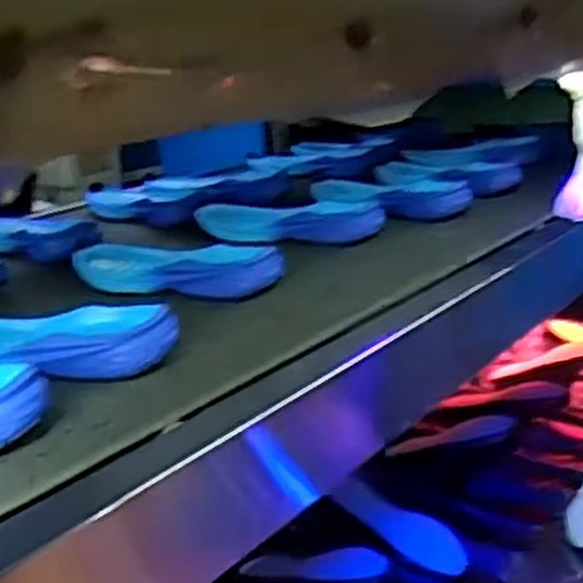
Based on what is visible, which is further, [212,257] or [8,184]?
[8,184]

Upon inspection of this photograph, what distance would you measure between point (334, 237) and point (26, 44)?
0.754m

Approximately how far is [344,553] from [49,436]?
1.709ft

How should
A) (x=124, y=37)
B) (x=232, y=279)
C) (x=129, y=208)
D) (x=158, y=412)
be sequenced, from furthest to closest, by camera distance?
(x=129, y=208) → (x=232, y=279) → (x=158, y=412) → (x=124, y=37)

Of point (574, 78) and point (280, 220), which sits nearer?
point (574, 78)

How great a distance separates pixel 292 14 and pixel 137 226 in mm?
806

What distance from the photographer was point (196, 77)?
13.48 inches

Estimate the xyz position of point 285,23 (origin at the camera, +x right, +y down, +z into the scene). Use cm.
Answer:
(-0.3, -12.4, 39.8)

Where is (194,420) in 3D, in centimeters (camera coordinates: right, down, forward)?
(-6.6, 8.7, 58.0)

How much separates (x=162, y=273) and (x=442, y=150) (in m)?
0.753

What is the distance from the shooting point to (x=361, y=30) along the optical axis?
16.79 inches

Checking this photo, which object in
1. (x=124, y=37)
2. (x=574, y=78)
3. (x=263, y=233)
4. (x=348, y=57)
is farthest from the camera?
(x=263, y=233)

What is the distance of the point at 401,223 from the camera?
1087 millimetres

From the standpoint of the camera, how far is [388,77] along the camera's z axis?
17.75 inches

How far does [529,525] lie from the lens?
1190 millimetres

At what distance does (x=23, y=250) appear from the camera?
1015 millimetres

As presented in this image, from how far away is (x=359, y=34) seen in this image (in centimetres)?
42.6

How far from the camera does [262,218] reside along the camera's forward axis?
105.1cm

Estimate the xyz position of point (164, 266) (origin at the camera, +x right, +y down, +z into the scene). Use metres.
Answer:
(-0.131, -0.025, 0.883)

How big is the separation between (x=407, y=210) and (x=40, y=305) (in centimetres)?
47.7

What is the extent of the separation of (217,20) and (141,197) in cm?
86.1

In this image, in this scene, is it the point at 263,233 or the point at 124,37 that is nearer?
the point at 124,37

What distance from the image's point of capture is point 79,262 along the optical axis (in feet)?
3.025
